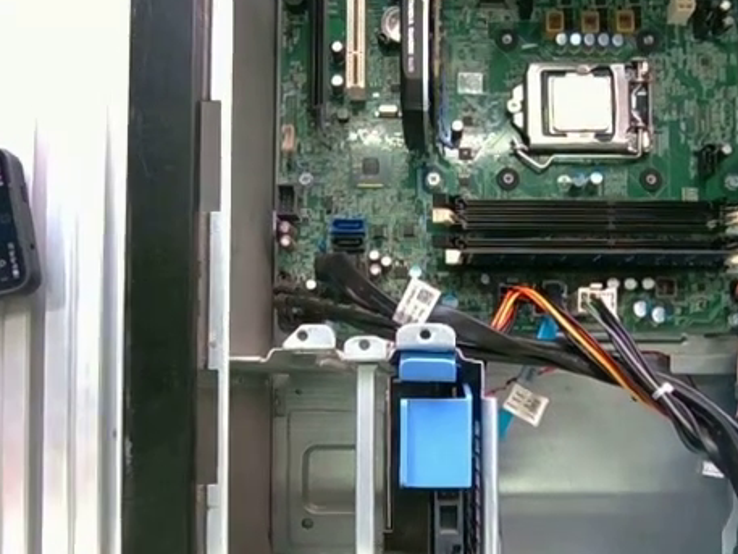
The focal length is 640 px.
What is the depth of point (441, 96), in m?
0.32
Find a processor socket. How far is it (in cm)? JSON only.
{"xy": [585, 112], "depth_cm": 32.9}
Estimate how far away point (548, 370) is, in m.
0.35
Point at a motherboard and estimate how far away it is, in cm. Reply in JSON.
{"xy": [491, 133], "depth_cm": 33.2}
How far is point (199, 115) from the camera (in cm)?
17.5
